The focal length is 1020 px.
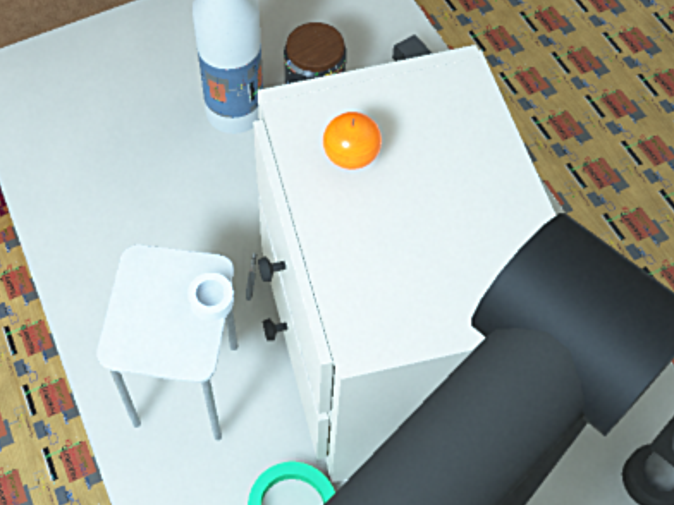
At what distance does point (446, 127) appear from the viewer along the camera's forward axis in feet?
3.606

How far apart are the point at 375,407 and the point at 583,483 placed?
35.1 centimetres

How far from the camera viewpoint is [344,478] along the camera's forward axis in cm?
126.7

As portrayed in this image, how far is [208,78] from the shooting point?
54.93 inches

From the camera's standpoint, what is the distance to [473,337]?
98.9 cm

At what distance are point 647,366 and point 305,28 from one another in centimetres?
93.5

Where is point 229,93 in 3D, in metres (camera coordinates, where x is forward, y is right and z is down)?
(1.411, -0.148, -0.221)

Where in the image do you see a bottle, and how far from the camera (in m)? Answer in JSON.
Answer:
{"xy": [229, 48], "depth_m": 1.325}

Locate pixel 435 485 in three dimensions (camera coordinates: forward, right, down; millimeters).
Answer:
(630, 57, 136)

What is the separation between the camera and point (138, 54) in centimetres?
156.4

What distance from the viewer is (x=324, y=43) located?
4.728 feet

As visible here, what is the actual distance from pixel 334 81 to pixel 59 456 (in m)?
1.319

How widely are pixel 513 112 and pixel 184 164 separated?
130.3cm

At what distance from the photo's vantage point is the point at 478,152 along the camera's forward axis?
3.564ft

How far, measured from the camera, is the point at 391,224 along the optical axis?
104.3 cm
